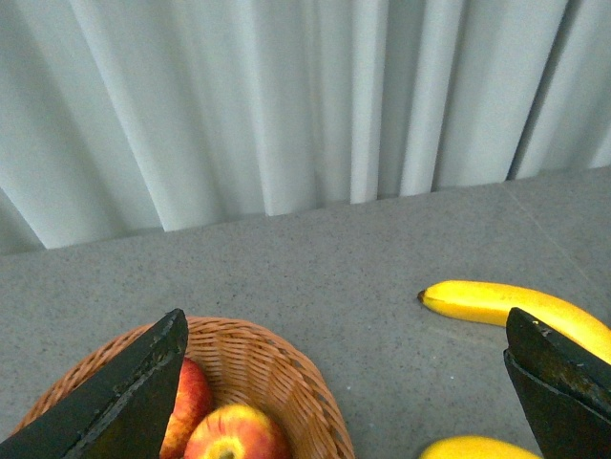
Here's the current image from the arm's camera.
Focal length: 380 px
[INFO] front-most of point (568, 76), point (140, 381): Point (140, 381).
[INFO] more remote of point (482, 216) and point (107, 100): Point (482, 216).
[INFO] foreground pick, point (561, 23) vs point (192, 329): Point (192, 329).
